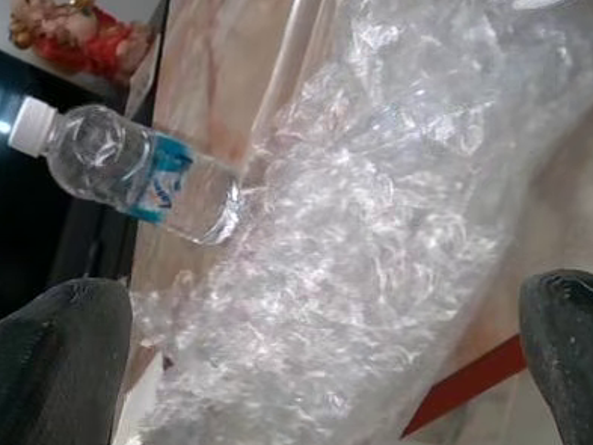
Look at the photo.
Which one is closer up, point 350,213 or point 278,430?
point 278,430

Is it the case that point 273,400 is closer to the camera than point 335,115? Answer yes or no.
yes

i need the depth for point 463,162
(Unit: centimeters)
16.5 cm

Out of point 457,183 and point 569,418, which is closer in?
point 569,418

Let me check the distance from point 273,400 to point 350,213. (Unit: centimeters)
5.3 cm

